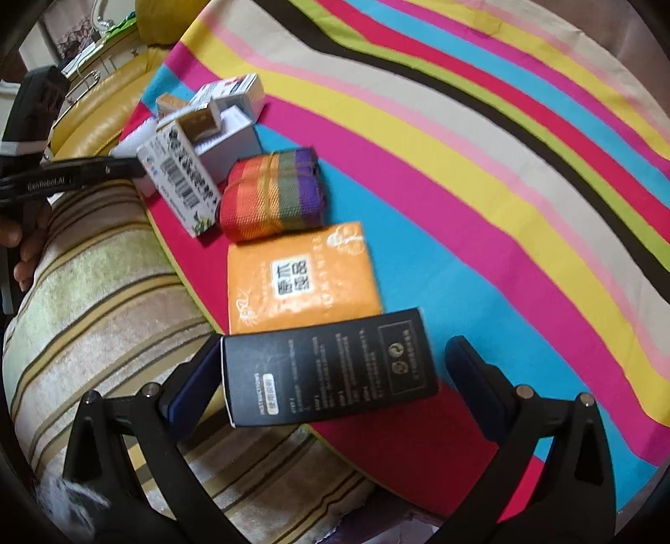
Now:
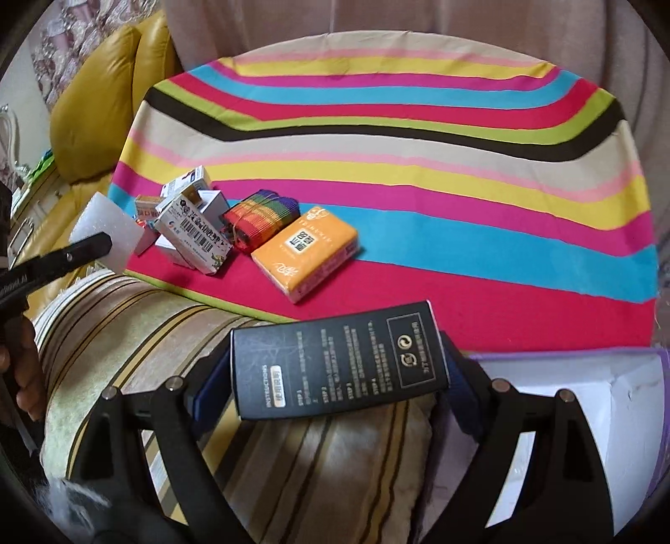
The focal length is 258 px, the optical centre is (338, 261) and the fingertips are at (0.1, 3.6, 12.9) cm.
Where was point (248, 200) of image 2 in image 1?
[276, 155]
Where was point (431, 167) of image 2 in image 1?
[549, 220]
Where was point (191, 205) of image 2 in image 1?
[184, 140]
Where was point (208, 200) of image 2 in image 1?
[228, 131]
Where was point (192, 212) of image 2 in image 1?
[183, 150]
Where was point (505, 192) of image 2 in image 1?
[603, 311]
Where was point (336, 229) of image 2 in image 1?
[351, 288]
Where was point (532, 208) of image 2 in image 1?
[614, 353]
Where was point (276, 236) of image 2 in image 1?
[269, 242]
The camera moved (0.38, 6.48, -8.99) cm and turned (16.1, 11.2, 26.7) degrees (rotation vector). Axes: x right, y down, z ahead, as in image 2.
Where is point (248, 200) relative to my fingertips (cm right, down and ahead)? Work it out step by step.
In image 1: (276, 155)
Lens distortion: small
Without the rotation = (276, 155) rotated by (-16.1, -11.2, -26.7) degrees = (199, 276)
Parallax in y = 276 - 200 = 76 px
Pixels from centre = 276 - 261 = 15 px
Depth = (focal length * move down - pixels from centre * move ahead) / parallax = (258 * 6.48 - 15 * (-8.99)) / 76 = (1671.84 - (-134.85)) / 76 = 1806.69 / 76 = 23.8 cm
Right of the camera ≈ -8.9 cm
Down from the camera ≈ -6.0 cm
Offset = (right, down, depth) - fingertips = (-8.9, -6.0, 23.8) - (0.1, 3.6, 12.9) = (-9.0, -9.6, 10.9) cm
Between the fingers? no
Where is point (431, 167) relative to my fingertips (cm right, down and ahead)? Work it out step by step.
In image 1: (549, 220)
Lens distortion: too large to triangulate
Depth by eye ≈ 28.7 cm
Right of the camera ≈ 11.4 cm
Down from the camera ≈ -11.6 cm
Offset = (right, down, depth) - fingertips = (11.4, -11.6, 28.7) - (0.1, 3.6, 12.9) = (11.3, -15.2, 15.8) cm
Between the fingers? no
